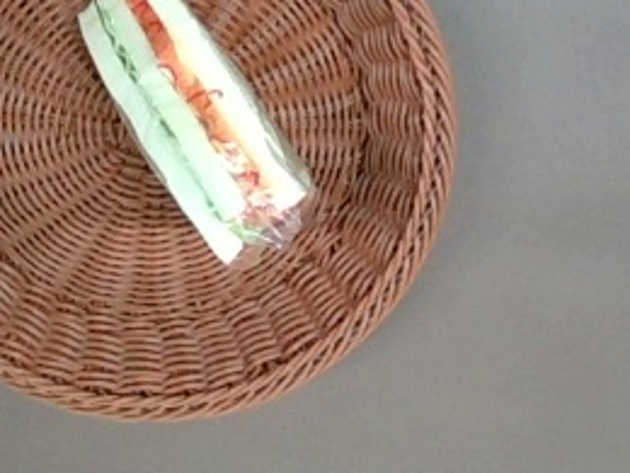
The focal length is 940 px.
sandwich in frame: yes
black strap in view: no
